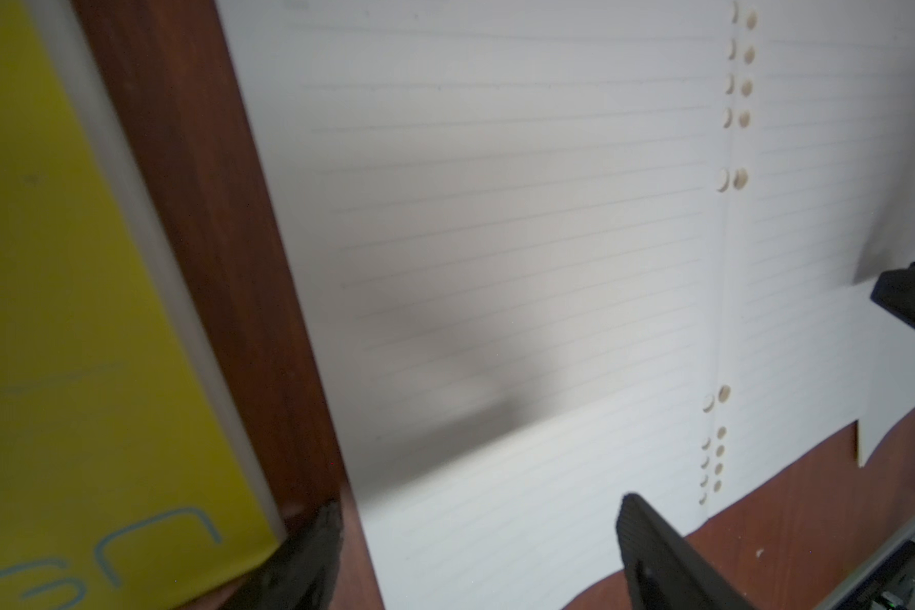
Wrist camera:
How far must the end effector move forward until its tips are level with the page at (494, 142)? Answer in m. Number only. -> 0.038
Is the gripper lined up with the page at (494, 142) to within 0.04 meters? -> no
You're trying to reach the yellow cover at (131, 516). Move left or right? -> left
